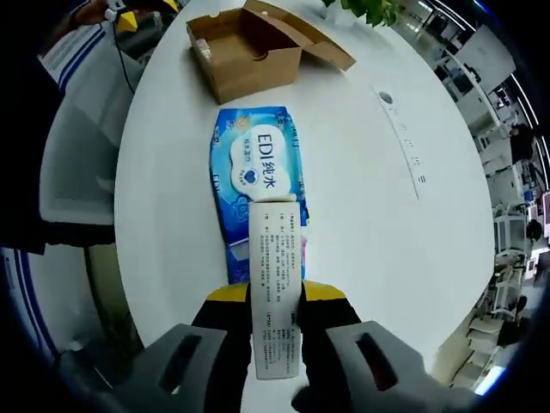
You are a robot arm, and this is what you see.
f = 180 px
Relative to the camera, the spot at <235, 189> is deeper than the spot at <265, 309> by fourteen centimetres.
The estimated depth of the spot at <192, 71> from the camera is twenty-nine centimetres.
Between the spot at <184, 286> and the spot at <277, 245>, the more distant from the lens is the spot at <184, 286>.
